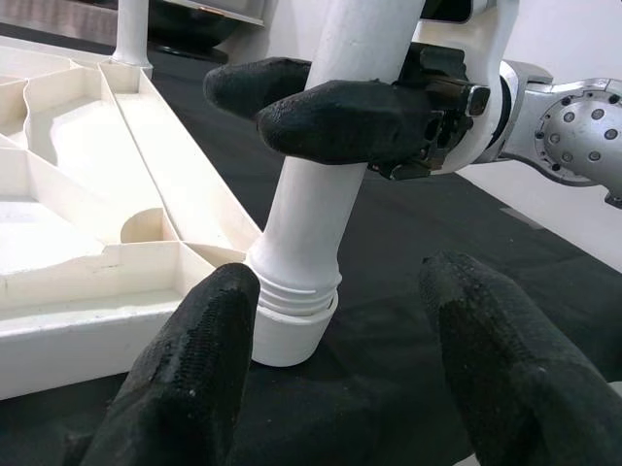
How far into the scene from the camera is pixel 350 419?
20.7cm

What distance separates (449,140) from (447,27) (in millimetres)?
55

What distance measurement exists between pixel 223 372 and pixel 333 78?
0.122 metres

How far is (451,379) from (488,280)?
0.021 meters

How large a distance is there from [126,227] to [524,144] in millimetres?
238

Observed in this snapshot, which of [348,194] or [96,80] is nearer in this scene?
[348,194]

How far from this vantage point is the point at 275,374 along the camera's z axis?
21.3 centimetres

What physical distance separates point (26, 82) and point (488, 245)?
0.513 meters

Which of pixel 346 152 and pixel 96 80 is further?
pixel 96 80

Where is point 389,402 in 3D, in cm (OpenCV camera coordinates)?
(4.1, 10.0, 22.4)

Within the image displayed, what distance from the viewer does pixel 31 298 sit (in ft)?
0.558

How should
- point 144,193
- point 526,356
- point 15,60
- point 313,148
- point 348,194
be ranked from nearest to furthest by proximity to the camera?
1. point 526,356
2. point 313,148
3. point 348,194
4. point 144,193
5. point 15,60

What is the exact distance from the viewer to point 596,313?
434 millimetres

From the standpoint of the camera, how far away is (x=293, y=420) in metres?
0.195

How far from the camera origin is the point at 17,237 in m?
0.218

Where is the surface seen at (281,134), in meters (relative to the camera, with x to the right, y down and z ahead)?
(-0.011, -0.030, 0.125)

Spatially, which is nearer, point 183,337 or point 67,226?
point 183,337

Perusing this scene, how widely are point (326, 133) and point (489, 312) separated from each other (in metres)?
0.073

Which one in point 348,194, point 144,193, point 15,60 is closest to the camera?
point 348,194

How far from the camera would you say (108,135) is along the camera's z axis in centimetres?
35.9

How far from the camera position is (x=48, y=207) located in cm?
24.9

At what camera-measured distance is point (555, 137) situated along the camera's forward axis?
0.226m

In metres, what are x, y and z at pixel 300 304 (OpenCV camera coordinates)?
(-0.009, 0.039, 0.205)
